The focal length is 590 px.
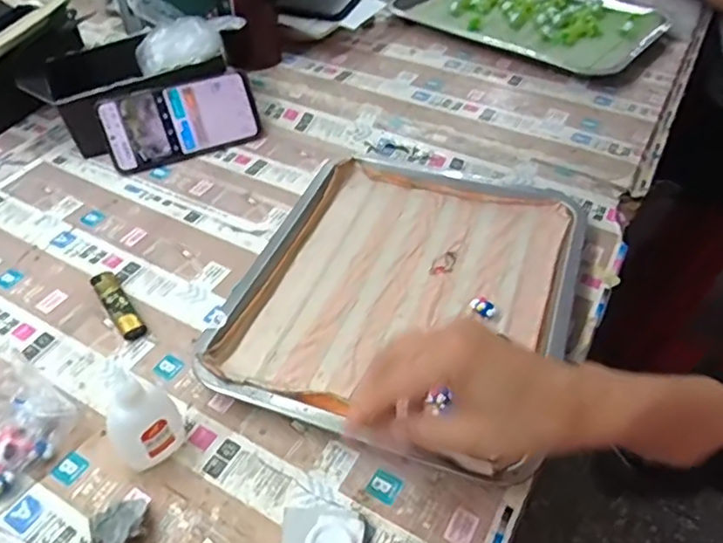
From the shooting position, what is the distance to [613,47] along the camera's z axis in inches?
29.52

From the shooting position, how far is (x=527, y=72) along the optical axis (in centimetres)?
70.5

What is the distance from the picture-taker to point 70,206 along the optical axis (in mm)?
586

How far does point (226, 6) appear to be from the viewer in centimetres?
67.5

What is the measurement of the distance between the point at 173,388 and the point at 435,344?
0.229 m

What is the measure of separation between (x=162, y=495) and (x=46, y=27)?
1.809 feet

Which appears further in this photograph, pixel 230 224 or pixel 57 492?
pixel 230 224

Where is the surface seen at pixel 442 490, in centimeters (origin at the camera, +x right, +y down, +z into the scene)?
(5.3, 14.2, 38.6)

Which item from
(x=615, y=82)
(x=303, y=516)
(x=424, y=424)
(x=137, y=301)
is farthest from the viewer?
(x=615, y=82)

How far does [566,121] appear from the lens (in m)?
0.633

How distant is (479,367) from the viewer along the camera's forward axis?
11.78 inches

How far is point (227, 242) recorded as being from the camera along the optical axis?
55.4cm

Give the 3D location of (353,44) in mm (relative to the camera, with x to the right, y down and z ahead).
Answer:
(-10, -297, 773)

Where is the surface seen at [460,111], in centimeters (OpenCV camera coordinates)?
(11.0, -17.9, 66.1)

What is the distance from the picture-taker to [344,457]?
40.3cm

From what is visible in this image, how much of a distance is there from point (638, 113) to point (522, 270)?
264 mm

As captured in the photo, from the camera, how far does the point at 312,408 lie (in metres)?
0.407

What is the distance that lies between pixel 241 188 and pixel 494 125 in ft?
0.911

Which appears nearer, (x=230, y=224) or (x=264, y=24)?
(x=230, y=224)

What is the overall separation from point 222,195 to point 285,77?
0.197m

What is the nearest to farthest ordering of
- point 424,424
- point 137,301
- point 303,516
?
1. point 424,424
2. point 303,516
3. point 137,301

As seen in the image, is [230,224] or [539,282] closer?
[539,282]

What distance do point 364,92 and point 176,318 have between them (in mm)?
352
